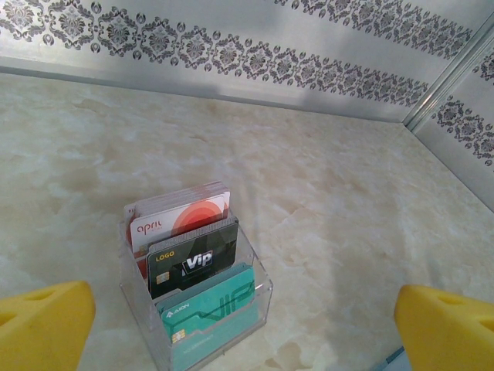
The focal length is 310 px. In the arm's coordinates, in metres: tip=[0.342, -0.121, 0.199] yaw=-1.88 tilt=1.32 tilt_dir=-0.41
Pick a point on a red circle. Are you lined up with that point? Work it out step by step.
Red circle: at (185, 221)
Spot straight below the gripper: below the picture
Gap right in the picture ≈ -0.008 m
Gap up in the picture ≈ 0.124 m
Picture right, in the arm's axes = (cos(yaw), sin(yaw)) = (cos(-1.88), sin(-1.88)) = (-0.304, -0.953)
Picture up, in the arm's axes = (-sin(yaw), cos(yaw)) = (0.953, -0.304)
Move = gap right × picture right + gap up × picture up = -0.008 × (-0.304, -0.953) + 0.124 × (0.953, -0.304) = (0.121, -0.030) m
Goal = tip + move = (0.342, -0.121) + (0.121, -0.030) = (0.463, -0.151) m
Length of the move = √(0.121² + (-0.030)²) = 0.125 m
Lined up (within 0.02 m)? 0.125 ≥ 0.02, so no
